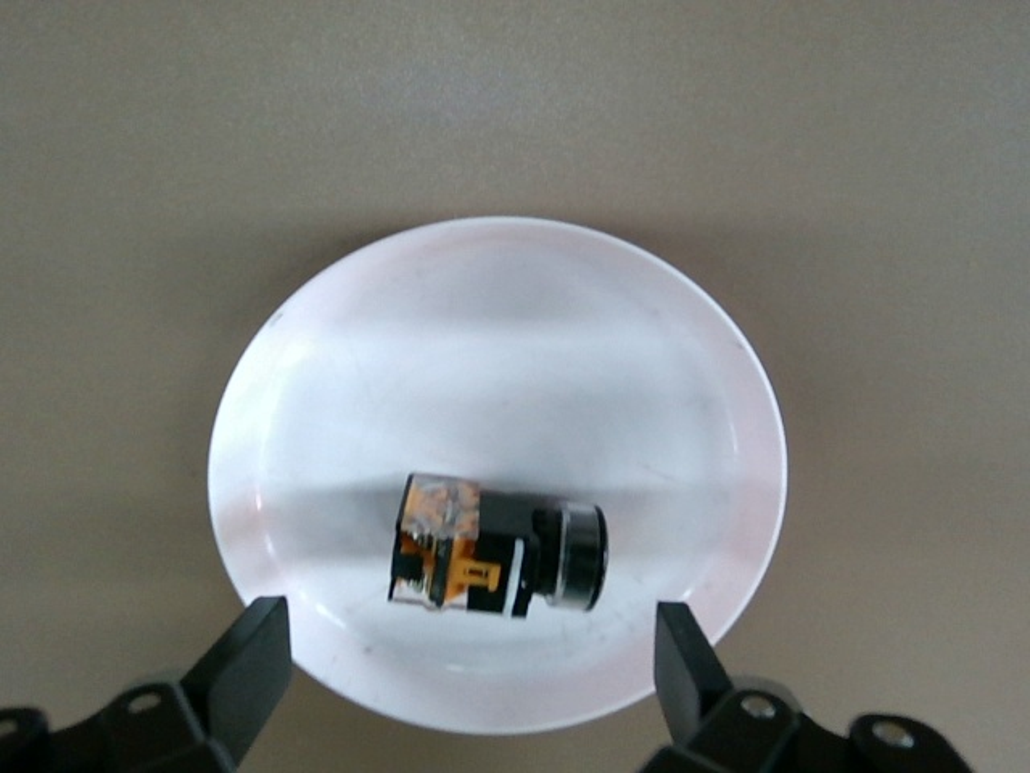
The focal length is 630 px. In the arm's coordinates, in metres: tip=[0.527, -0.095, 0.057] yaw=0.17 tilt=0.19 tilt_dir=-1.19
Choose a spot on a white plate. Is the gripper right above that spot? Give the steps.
White plate: at (506, 353)
Going straight down, the gripper lands at: (478, 561)
Error right in the picture ≈ 0.011 m
Error up in the picture ≈ 0.056 m
Picture right, in the arm's axes = (cos(yaw), sin(yaw)) = (cos(0.17), sin(0.17)) = (0.986, 0.169)
Picture up, in the arm's axes = (-sin(yaw), cos(yaw)) = (-0.169, 0.986)
Move = error right × picture right + error up × picture up = 0.011 × (0.986, 0.169) + 0.056 × (-0.169, 0.986) = (0.001, 0.057) m
Goal = tip + move = (0.527, -0.095) + (0.001, 0.057) = (0.528, -0.038) m
Distance to move = √(0.001² + 0.057²) = 0.057 m
Lined up (within 0.02 m)? 0.057 ≥ 0.02, so no
